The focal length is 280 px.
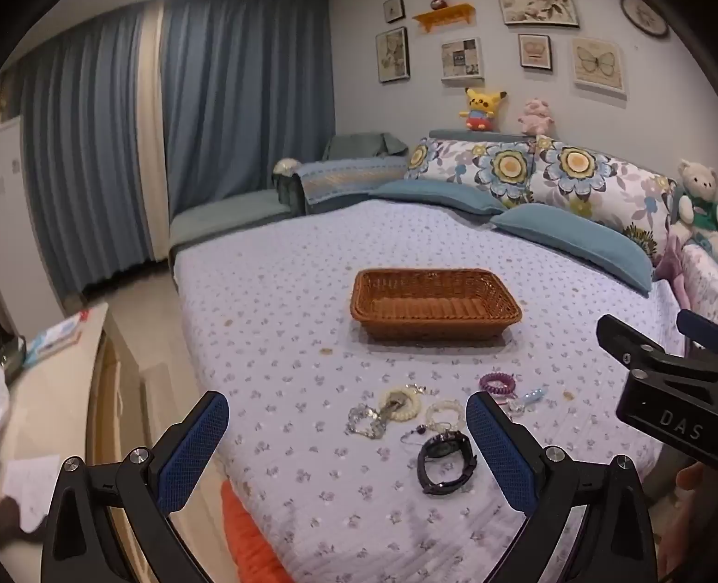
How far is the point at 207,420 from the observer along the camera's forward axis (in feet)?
0.282

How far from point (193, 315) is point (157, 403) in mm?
615

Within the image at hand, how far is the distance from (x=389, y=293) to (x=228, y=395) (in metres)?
0.369

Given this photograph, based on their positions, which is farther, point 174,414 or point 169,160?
point 169,160

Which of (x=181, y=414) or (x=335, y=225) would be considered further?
(x=335, y=225)

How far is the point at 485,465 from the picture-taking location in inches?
9.92

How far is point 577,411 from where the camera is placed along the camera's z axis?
0.290 m

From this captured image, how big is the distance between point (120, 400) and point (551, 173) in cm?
173.3

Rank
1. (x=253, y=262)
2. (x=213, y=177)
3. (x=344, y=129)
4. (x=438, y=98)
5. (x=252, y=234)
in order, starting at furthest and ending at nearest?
(x=344, y=129) → (x=213, y=177) → (x=438, y=98) → (x=252, y=234) → (x=253, y=262)

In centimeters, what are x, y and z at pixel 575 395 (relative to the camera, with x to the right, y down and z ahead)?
(32.8, 14.8, 31.5)

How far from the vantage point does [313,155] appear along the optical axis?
2.445 metres

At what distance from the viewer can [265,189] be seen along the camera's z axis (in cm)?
233.0

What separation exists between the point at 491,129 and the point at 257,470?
5.633 feet

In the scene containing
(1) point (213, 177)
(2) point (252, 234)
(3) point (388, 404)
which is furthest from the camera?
(1) point (213, 177)

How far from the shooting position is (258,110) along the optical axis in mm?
1955

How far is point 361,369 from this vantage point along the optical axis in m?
0.411

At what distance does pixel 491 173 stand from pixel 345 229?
0.717 metres

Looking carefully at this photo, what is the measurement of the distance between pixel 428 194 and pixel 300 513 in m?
1.191

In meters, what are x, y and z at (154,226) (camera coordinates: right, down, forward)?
(-1.561, -0.533, 1.749)

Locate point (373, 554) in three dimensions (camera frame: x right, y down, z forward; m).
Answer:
(0.016, 0.237, 0.175)

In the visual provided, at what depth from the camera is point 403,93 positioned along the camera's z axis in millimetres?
1684

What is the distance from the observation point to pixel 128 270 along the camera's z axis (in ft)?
6.379

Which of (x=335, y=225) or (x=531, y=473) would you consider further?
(x=335, y=225)
